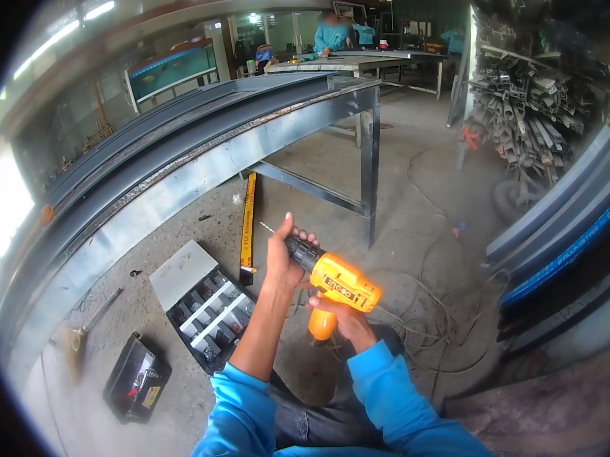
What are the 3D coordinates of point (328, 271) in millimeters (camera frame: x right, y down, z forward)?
(36, 67, 363)

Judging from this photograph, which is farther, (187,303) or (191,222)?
(191,222)

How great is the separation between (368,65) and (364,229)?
1365 millimetres

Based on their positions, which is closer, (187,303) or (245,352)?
(245,352)

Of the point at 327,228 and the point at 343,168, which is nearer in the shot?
the point at 327,228

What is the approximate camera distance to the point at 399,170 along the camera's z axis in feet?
5.29

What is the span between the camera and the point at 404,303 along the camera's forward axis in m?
0.88

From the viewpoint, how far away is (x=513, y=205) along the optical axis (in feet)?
3.01

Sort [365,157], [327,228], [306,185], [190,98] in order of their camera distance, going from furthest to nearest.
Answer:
[327,228]
[190,98]
[365,157]
[306,185]

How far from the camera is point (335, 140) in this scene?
215.7 cm

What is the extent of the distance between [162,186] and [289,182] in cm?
32.5

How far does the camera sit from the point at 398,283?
959mm

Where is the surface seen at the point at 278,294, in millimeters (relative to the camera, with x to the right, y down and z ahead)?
(-45, 107, 370)

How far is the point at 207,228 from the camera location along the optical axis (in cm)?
146.2

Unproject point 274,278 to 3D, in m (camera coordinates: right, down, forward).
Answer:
(-0.051, 0.082, 0.376)

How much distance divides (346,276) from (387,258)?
0.79m

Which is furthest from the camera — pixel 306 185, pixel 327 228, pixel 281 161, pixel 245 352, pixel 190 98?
pixel 281 161

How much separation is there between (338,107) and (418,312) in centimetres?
81.0

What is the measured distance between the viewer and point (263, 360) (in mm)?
326

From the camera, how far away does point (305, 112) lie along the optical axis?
0.49 metres

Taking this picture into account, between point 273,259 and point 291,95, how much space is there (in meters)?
0.34

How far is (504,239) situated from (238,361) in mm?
1178

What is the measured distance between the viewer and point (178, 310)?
3.168 feet
